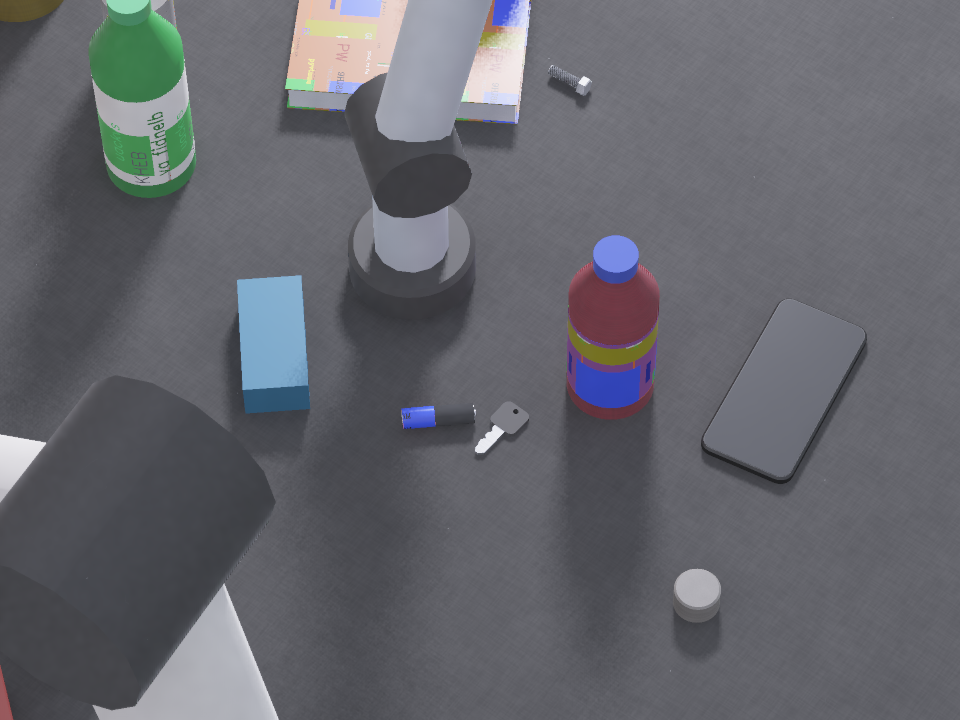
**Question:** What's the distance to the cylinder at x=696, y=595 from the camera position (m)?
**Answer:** 2.35

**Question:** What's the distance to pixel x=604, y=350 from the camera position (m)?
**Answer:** 2.38

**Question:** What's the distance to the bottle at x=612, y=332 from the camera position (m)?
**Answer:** 2.36

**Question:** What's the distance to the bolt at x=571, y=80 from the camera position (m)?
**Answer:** 2.61

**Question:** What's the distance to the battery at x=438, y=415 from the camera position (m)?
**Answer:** 2.44

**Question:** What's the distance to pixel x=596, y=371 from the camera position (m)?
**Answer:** 2.41

